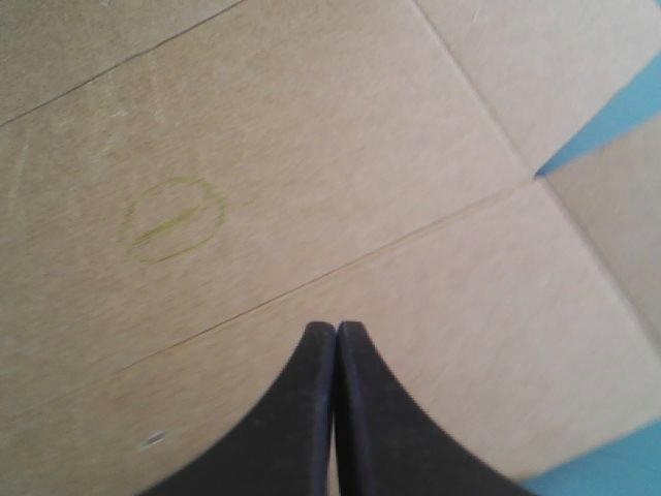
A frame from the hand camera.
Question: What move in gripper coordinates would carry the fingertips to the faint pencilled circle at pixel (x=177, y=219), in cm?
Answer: left: 9.0 cm / down: 2.9 cm / forward: 17.5 cm

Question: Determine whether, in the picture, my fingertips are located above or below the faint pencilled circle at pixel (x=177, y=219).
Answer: below

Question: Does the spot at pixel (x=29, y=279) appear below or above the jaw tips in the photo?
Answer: above

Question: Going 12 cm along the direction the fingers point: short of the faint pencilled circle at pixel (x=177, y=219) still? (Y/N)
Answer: Y

